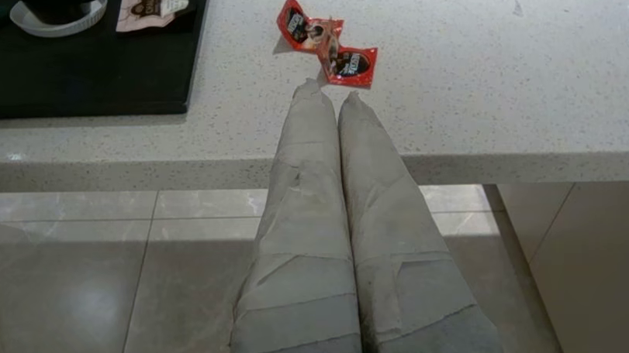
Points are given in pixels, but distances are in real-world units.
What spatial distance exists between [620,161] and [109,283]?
1266 millimetres

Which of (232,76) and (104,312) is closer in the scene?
(232,76)

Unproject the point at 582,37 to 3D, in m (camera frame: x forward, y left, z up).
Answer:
(0.530, -0.280, 0.146)

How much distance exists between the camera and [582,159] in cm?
42.3

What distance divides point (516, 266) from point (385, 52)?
3.709 ft

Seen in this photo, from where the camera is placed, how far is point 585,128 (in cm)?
43.6

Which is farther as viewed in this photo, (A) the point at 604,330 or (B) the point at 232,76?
(A) the point at 604,330

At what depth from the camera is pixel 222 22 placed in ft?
1.779

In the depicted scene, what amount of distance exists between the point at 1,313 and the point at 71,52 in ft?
3.567

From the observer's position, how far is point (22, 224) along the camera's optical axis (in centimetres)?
145.2

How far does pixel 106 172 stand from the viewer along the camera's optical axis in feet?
1.350

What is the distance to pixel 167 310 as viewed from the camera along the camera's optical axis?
1309 millimetres

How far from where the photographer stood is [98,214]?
1.485 meters

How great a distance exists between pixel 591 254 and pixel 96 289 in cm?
120.2

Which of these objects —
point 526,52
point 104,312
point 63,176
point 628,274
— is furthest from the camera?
point 104,312

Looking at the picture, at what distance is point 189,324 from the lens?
1.286 meters

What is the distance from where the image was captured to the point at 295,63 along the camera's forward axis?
1.609 feet

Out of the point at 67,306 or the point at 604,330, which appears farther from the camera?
the point at 67,306

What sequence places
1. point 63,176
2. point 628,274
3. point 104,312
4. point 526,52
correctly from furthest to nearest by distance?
1. point 104,312
2. point 628,274
3. point 526,52
4. point 63,176

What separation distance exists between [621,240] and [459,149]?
2.395ft

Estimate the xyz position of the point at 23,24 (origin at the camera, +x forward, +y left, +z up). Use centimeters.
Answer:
(52.1, 31.7, 16.5)

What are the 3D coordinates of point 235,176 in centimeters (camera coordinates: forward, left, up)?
(41.6, 6.7, 0.0)

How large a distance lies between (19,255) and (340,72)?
1.294m
